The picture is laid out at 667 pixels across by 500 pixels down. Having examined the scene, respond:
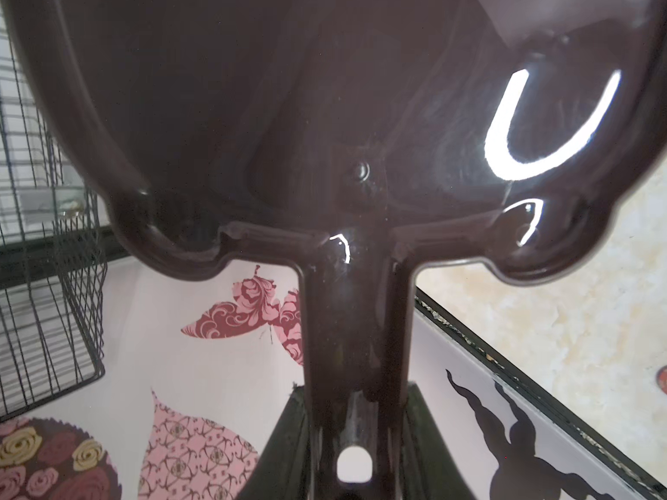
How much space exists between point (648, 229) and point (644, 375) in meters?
0.151

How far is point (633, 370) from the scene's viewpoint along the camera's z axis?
11.84 inches

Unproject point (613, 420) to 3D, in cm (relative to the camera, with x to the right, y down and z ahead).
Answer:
(32.8, 18.7, 32.3)

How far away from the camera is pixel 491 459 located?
0.350 metres

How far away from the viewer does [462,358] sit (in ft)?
1.437

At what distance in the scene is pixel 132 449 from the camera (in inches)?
9.76

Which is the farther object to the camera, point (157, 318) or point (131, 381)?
point (157, 318)

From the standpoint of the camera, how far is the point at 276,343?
1.202 feet

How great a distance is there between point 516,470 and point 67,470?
446 millimetres

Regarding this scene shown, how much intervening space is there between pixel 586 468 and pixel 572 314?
0.222 metres

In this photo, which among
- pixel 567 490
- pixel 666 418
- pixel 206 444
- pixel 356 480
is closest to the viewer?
pixel 356 480

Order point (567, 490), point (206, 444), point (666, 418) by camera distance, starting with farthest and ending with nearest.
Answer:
point (567, 490) → point (666, 418) → point (206, 444)

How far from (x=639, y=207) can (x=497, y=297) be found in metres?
0.165

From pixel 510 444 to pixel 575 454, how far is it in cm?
10.8

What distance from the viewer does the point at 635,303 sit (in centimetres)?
28.5

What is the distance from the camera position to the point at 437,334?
0.448 m

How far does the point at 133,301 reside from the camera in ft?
1.112

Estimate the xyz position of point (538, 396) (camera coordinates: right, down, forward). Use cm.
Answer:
(29.4, 19.5, 40.0)

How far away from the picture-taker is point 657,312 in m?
0.277

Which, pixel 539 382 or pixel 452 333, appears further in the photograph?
pixel 452 333

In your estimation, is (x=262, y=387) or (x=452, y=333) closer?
(x=262, y=387)

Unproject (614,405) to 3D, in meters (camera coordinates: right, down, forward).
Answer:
(0.325, 0.168, 0.320)

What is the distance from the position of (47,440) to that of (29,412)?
0.025 m
